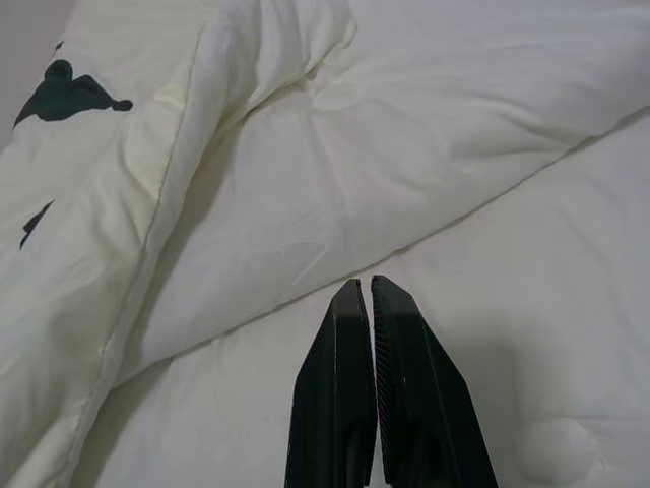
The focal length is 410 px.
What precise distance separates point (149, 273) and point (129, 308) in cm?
2.0

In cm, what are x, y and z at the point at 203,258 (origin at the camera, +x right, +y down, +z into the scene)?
(-6.4, 1.1, 22.5)

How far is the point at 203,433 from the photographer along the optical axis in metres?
0.211

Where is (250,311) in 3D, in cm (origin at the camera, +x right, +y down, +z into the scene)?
(-4.0, 4.1, 23.2)

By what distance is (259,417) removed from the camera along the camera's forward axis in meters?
0.210

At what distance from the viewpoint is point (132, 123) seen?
0.226 m

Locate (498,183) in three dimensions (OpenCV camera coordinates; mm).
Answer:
(102, -32, 236)

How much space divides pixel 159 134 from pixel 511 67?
0.204m

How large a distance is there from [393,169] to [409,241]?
1.67 inches

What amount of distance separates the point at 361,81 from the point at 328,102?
0.028m

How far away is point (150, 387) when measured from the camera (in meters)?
0.237

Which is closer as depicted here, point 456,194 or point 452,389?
point 452,389

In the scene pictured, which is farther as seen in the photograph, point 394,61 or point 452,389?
point 394,61

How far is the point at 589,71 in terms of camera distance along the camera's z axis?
0.732 ft

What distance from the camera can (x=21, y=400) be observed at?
0.615ft

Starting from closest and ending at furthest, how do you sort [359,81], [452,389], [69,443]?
1. [452,389]
2. [69,443]
3. [359,81]

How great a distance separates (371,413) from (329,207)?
0.170 m

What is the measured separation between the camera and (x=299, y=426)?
6.9cm

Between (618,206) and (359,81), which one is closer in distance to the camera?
(618,206)

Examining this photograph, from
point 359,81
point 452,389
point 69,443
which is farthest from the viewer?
point 359,81

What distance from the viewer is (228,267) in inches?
8.88

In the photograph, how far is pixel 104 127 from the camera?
38.4cm

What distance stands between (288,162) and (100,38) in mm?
390
